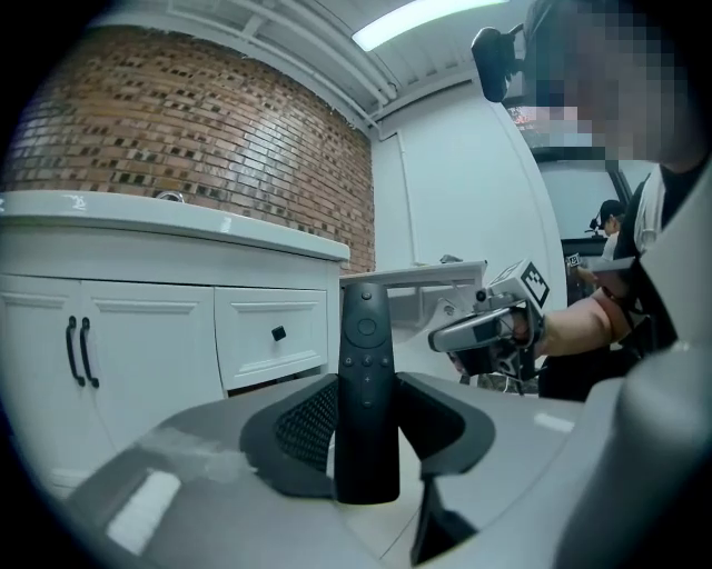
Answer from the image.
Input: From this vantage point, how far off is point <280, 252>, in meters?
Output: Approximately 0.386 m
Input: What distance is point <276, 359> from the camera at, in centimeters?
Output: Approximately 36.3 cm
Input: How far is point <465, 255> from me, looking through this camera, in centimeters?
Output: Approximately 107.6 cm
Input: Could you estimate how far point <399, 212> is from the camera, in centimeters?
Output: Approximately 138.8 cm
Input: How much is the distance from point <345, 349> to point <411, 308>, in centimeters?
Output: Approximately 122.9 cm
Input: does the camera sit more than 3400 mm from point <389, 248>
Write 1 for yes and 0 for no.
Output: 0
